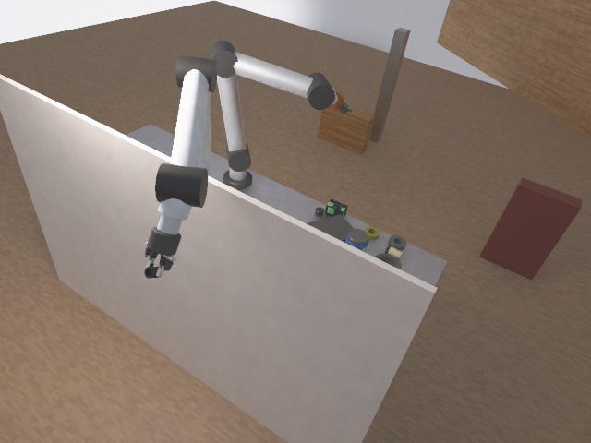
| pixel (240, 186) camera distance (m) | 1.9 |
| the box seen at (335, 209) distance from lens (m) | 1.8 |
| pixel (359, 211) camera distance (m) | 2.9 |
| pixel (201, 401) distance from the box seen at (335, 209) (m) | 1.0 |
